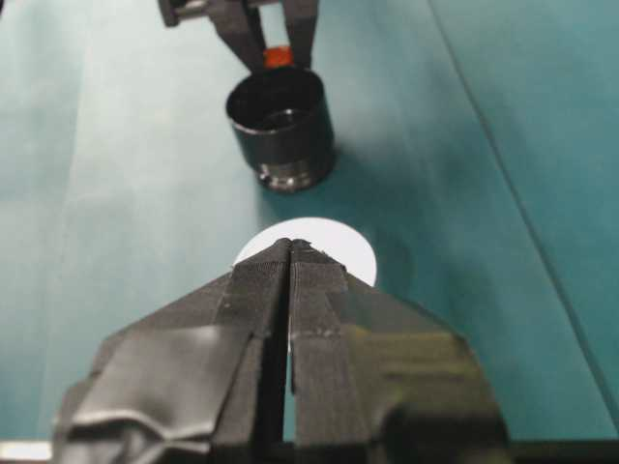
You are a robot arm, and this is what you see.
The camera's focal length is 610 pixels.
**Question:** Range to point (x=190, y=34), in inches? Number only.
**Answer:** 23.6

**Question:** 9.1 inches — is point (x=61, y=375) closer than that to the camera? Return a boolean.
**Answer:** false

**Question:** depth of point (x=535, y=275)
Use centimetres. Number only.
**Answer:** 38.5

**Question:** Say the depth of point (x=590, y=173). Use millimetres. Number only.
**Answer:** 426

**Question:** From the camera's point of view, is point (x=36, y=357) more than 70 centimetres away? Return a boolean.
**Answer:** false

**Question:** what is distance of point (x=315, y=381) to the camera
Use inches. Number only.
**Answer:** 2.5

